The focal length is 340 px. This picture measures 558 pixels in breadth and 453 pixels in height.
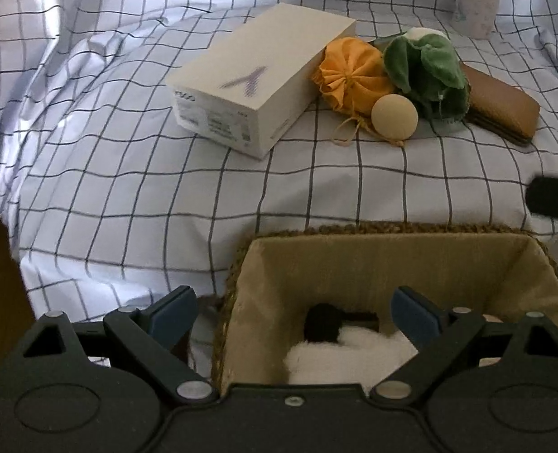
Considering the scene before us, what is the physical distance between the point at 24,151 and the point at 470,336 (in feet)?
1.322

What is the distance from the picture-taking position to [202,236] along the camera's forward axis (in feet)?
0.747

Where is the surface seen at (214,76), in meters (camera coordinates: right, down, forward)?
(-0.050, -0.113, 0.236)

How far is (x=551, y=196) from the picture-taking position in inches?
4.25

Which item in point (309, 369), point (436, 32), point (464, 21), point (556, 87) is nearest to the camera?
point (309, 369)

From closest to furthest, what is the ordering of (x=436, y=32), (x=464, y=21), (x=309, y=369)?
(x=309, y=369)
(x=436, y=32)
(x=464, y=21)

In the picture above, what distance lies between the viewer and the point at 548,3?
1.006ft

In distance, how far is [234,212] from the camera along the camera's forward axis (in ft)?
0.757

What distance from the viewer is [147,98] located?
311mm

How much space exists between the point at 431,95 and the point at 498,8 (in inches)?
12.92

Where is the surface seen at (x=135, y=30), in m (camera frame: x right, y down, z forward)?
(-0.201, -0.265, 0.377)

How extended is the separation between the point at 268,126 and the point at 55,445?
229 millimetres

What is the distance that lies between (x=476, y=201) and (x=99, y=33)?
1.468 feet

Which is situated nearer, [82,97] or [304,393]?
[304,393]

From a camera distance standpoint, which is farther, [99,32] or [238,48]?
[99,32]

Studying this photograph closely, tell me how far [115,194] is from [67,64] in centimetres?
20.2

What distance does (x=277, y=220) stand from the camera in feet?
0.743

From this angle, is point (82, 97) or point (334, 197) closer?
point (334, 197)

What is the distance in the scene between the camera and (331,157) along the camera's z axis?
242 mm

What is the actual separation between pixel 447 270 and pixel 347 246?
82 millimetres

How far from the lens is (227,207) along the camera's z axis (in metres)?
0.234

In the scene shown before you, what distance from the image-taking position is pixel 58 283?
9.86 inches

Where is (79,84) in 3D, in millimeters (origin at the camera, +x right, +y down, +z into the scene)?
(-236, -162, 319)
